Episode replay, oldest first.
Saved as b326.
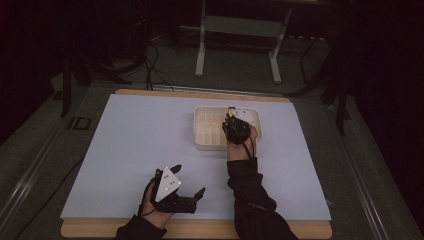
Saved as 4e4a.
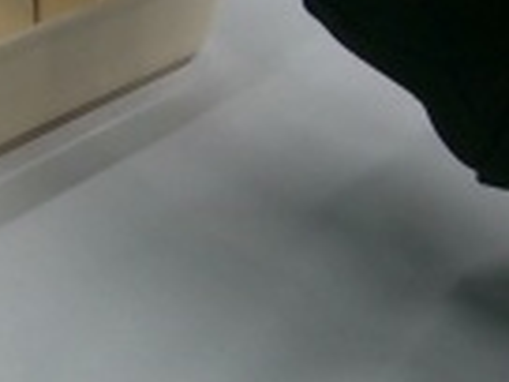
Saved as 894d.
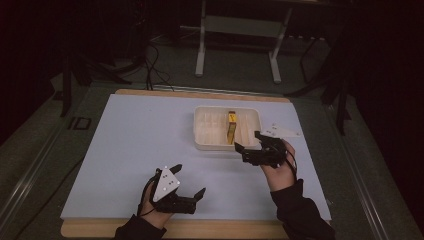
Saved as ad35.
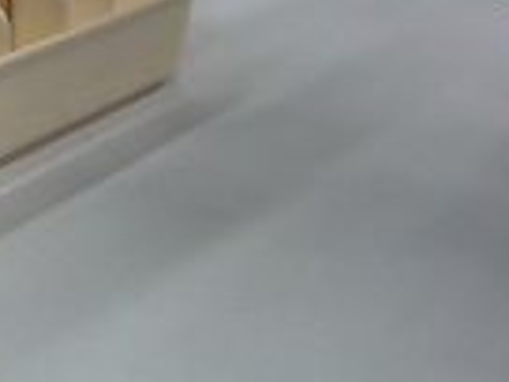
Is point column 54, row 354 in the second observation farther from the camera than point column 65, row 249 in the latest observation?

no

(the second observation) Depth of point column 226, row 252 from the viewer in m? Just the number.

0.27

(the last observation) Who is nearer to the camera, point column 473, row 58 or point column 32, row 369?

point column 32, row 369

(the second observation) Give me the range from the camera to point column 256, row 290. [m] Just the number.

0.26

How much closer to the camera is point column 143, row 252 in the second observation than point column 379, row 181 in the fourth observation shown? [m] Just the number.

0.07

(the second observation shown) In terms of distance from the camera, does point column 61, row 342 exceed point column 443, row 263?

no

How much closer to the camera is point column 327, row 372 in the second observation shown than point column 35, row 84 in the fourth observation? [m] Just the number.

0.05

